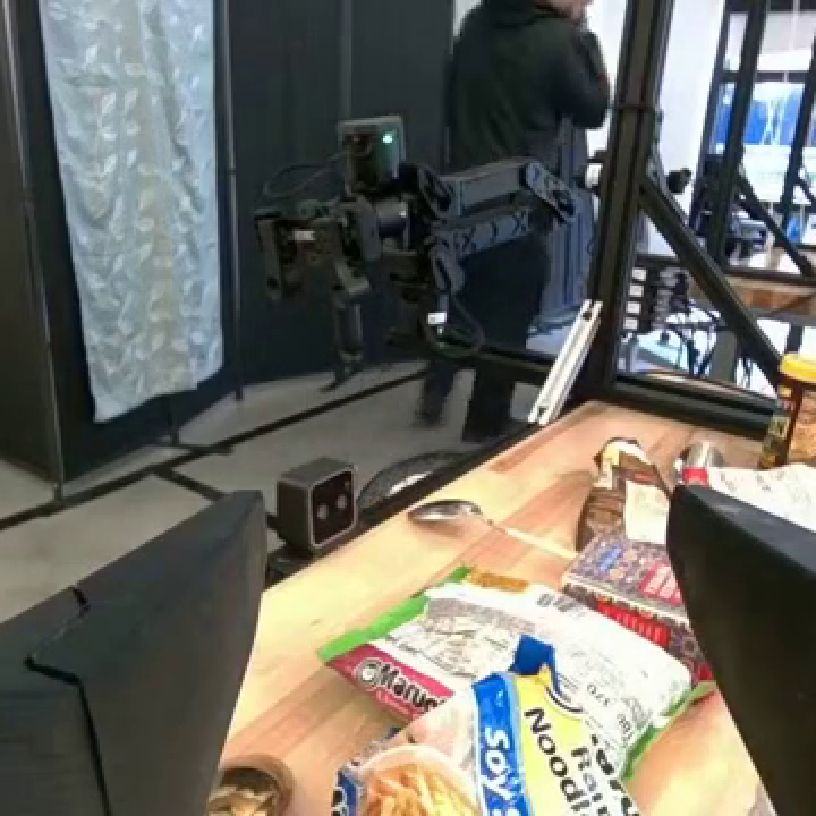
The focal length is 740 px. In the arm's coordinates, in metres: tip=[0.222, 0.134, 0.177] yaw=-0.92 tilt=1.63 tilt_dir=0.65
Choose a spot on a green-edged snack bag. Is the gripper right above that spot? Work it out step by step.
Green-edged snack bag: at (445, 638)
Going straight down, the gripper lands: below the image
Error right in the image ~ 0.007 m
Error up in the image ~ 0.199 m
Image right, in the arm's axes = (cos(yaw), sin(yaw)) = (cos(-0.92), sin(-0.92)) = (0.606, -0.796)
Image up, in the arm's axes = (-sin(yaw), cos(yaw)) = (0.796, 0.606)
Move = error right * image right + error up * image up = 0.007 * (0.606, -0.796) + 0.199 * (0.796, 0.606) = (0.163, 0.115) m
Goal = tip + move = (0.222, 0.134) + (0.163, 0.115) = (0.385, 0.249) m
Length of the move = sqrt(0.163**2 + 0.115**2) = 0.199 m
Lined up (within 0.02 m)? 0.199 >= 0.02, so no
